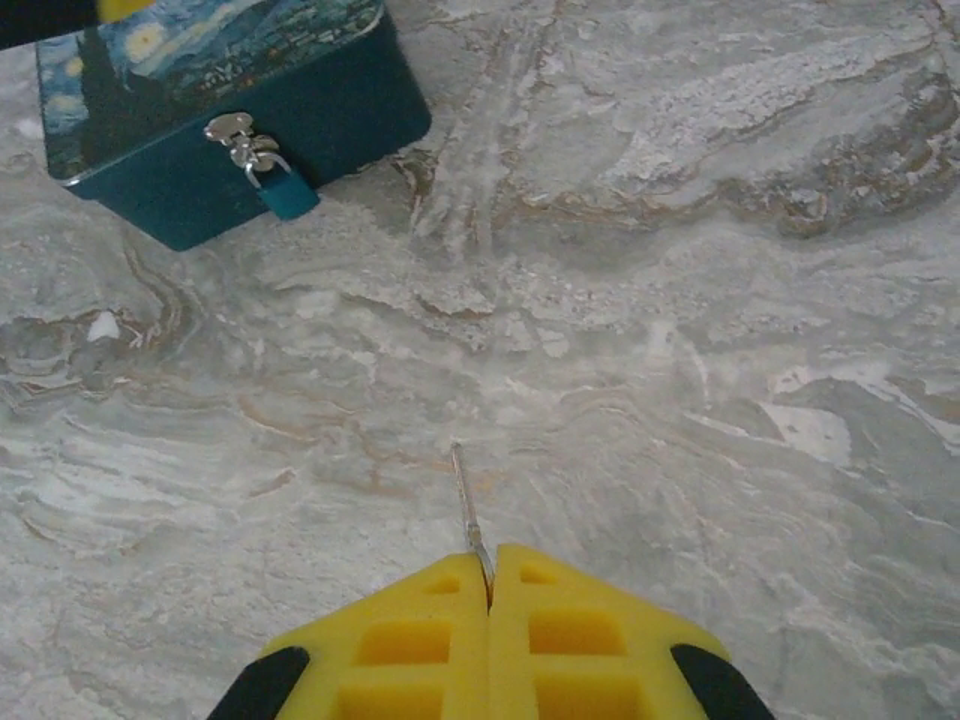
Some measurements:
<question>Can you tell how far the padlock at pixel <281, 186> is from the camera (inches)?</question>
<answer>Depth: 11.8 inches.</answer>
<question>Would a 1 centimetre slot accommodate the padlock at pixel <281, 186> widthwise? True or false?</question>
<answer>false</answer>
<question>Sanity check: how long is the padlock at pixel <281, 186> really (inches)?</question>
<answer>1.6 inches or so.</answer>
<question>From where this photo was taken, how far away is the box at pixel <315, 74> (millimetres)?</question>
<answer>257 millimetres from the camera.</answer>
